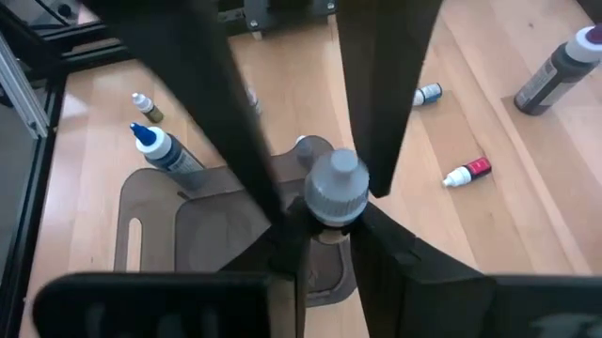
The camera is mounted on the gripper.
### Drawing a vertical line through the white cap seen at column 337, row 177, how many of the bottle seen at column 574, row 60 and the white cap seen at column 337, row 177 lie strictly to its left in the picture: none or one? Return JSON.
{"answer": "none"}

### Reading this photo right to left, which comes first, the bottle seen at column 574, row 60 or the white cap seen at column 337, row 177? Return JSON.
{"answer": "the bottle"}

